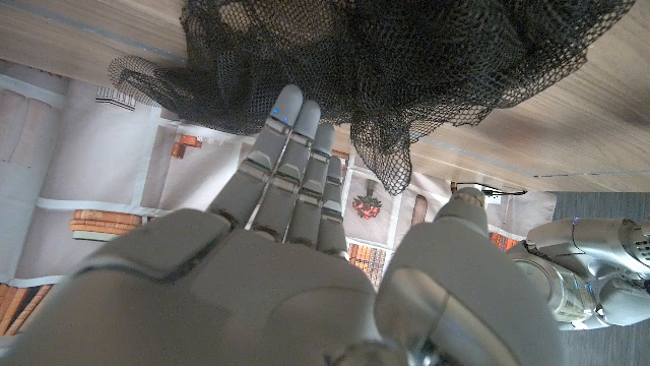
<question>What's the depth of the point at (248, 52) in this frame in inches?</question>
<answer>8.5</answer>
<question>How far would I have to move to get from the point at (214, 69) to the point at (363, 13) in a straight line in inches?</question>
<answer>7.3</answer>
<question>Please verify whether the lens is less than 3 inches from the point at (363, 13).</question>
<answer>No.</answer>
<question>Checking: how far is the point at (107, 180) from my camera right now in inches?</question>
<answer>20.1</answer>
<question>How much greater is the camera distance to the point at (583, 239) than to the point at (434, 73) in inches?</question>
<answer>5.7</answer>
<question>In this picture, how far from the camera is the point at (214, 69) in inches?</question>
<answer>9.7</answer>
